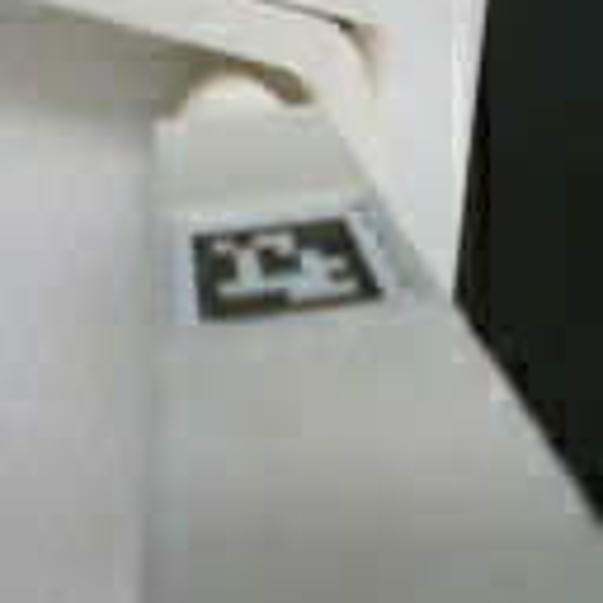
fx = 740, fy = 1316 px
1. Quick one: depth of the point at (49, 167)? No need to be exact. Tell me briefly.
The camera depth at the point at (49, 167) is 16 cm.
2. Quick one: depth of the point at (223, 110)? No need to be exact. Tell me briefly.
The depth of the point at (223, 110) is 15 cm.
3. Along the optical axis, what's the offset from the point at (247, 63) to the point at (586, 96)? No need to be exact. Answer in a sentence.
The depth gap between the point at (247, 63) and the farther point at (586, 96) is 3 cm.
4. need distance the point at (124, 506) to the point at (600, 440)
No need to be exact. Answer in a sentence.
Between the point at (124, 506) and the point at (600, 440), the distance is 12 cm.
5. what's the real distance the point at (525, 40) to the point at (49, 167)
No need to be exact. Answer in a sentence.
Between the point at (525, 40) and the point at (49, 167), the distance is 11 cm.
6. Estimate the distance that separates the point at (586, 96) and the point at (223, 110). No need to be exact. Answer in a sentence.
Measured in 3D, the distance from the point at (586, 96) to the point at (223, 110) is 9 cm.
